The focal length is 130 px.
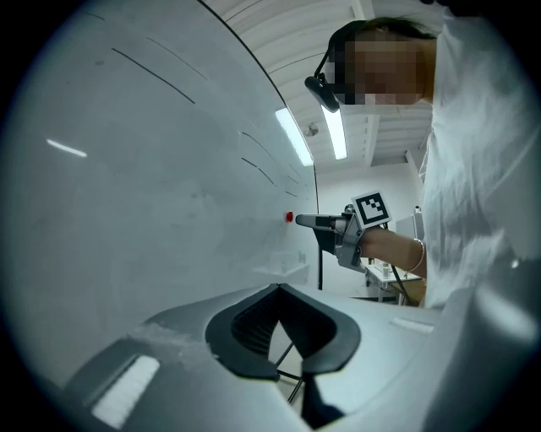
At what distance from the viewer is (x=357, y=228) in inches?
8.55

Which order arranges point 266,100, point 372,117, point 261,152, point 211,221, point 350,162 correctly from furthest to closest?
point 350,162 → point 372,117 → point 266,100 → point 261,152 → point 211,221

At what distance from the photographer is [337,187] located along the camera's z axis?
2441mm

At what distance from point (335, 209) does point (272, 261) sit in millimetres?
2458

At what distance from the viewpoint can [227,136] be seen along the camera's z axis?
0.551 ft

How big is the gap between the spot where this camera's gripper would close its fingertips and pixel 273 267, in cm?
14.5

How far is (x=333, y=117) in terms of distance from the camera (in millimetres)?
1218

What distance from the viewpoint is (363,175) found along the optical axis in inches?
88.81

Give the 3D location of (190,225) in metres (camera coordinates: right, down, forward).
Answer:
(-0.083, 0.009, 0.116)

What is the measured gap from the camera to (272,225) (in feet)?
0.854

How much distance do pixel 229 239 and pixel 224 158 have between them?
111mm

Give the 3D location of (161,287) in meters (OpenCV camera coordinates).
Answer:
(-0.097, 0.062, 0.082)

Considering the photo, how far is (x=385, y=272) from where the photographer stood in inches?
41.32

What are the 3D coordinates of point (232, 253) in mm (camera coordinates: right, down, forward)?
(-53, 48, 160)

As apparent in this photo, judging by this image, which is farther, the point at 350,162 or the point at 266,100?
the point at 350,162

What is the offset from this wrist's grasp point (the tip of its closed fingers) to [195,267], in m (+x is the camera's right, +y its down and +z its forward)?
(-0.087, -0.001, 0.004)

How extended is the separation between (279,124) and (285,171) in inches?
6.76

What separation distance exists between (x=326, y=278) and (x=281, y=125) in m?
2.455

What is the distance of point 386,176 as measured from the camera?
201.8 centimetres

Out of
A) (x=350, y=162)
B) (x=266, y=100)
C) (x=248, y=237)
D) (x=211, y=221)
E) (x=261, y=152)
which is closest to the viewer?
(x=211, y=221)

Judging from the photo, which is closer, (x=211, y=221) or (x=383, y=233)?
(x=211, y=221)

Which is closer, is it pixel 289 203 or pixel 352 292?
pixel 289 203

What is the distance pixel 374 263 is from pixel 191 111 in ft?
8.434

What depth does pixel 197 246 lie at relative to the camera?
12.0 centimetres

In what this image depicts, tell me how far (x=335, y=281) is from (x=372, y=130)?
264.1cm

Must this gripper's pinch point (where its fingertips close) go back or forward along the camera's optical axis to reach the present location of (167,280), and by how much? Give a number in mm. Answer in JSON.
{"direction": "back", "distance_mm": 22}

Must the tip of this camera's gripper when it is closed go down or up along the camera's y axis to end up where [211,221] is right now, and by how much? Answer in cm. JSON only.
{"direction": "up", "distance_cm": 4.8}
